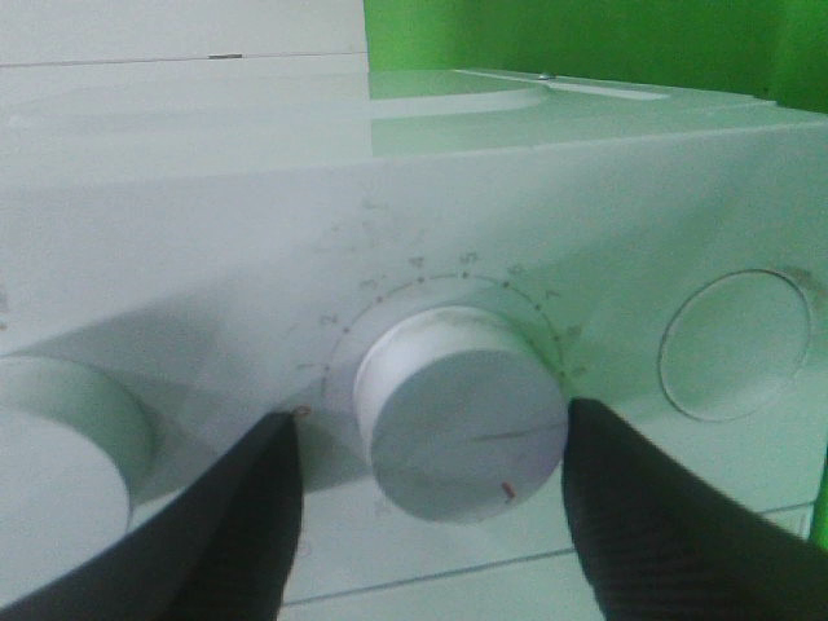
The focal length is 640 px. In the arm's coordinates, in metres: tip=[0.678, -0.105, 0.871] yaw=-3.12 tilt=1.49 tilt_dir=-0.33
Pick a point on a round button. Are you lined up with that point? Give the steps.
Round button: at (734, 342)
Going straight down, the gripper lands at: (416, 454)
Offset right in the picture: about -0.005 m, after correcting for the viewing angle (in raw pixels, the point is right of the landing spot)
Offset up in the picture: about 0.021 m
Picture right, in the arm's axes = (cos(yaw), sin(yaw)) = (cos(-3.12), sin(-3.12)) = (-1.000, -0.022)
Picture up, in the arm's axes = (-sin(yaw), cos(yaw)) = (0.022, -1.000)
Move = offset right * picture right + offset up * picture up = -0.005 * (-1.000, -0.022) + 0.021 * (0.022, -1.000) = (0.005, -0.021) m
New position = tip + move = (0.678, -0.105) + (0.005, -0.021) = (0.683, -0.126) m
Length of the move = sqrt(0.005^2 + (-0.021)^2) = 0.022 m
Lined up (within 0.02 m)? 0.022 >= 0.02, so no
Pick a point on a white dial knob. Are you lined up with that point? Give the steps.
White dial knob: at (459, 414)
Going straight down, the gripper lands at: (416, 454)
Offset right in the picture: about 0.011 m
Offset up in the picture: about 0.010 m
Picture right, in the arm's axes = (cos(yaw), sin(yaw)) = (cos(-3.12), sin(-3.12)) = (-1.000, -0.022)
Picture up, in the arm's axes = (-sin(yaw), cos(yaw)) = (0.022, -1.000)
Move = offset right * picture right + offset up * picture up = 0.011 * (-1.000, -0.022) + 0.010 * (0.022, -1.000) = (-0.011, -0.010) m
New position = tip + move = (0.678, -0.105) + (-0.011, -0.010) = (0.667, -0.115) m
Length of the move = sqrt((-0.011)^2 + (-0.010)^2) = 0.015 m
Lined up (within 0.02 m)? 0.015 < 0.02, so yes
